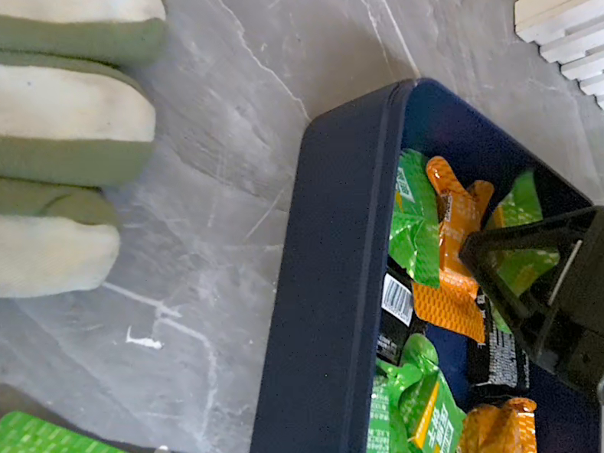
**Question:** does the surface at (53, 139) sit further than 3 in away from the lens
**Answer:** yes

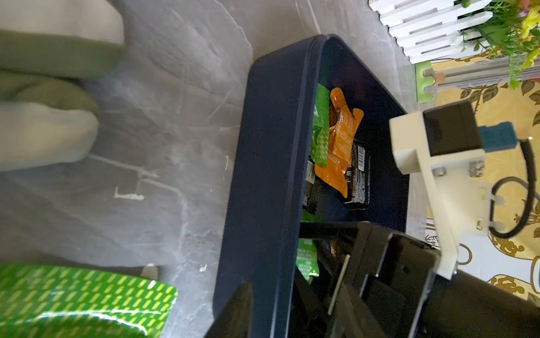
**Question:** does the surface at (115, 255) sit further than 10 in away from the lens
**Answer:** no

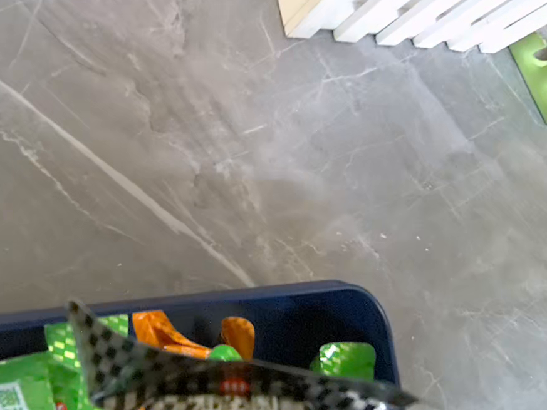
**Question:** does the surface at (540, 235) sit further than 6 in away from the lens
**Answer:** yes

